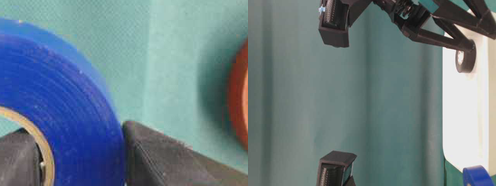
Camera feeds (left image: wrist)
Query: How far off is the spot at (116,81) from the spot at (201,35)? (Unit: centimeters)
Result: 4.1 cm
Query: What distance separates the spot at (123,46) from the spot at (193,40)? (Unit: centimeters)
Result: 3.0 cm
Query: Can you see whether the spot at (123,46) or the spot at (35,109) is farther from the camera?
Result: The spot at (123,46)
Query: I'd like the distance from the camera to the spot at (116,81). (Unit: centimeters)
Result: 24.0 cm
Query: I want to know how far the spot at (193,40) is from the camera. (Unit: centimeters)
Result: 24.6 cm
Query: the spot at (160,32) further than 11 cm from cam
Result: Yep
